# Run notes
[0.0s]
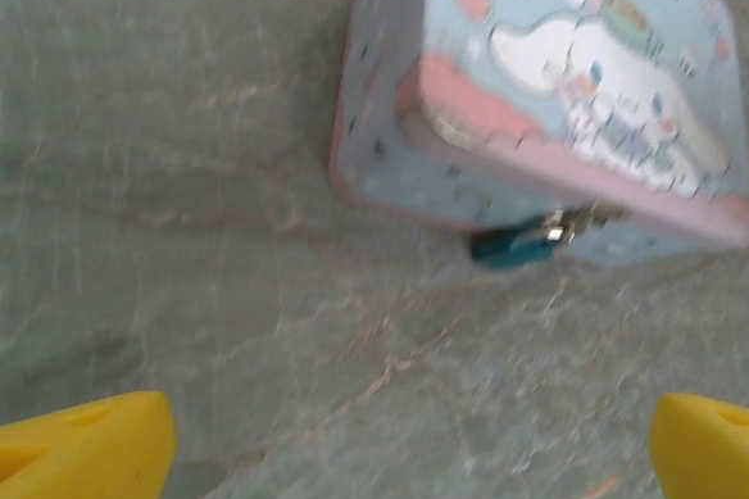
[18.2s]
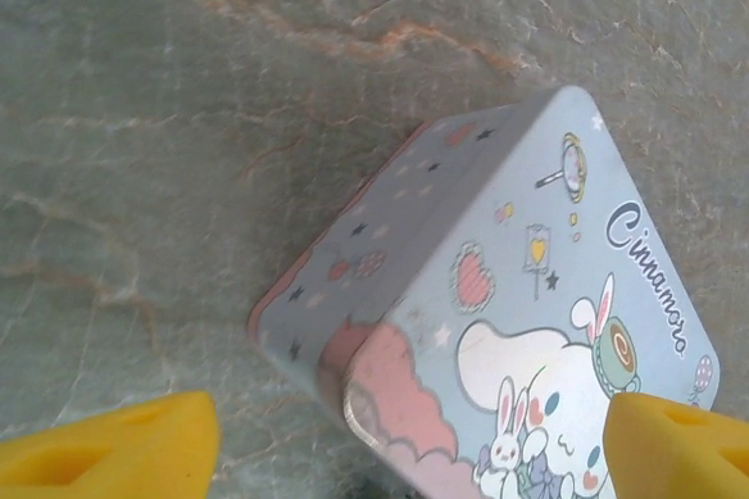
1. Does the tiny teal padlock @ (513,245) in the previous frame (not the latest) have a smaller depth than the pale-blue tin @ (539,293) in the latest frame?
No
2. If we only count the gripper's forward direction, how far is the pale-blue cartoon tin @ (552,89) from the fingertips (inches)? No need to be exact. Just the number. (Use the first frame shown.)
4
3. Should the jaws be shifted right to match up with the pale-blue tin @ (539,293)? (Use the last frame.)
Yes
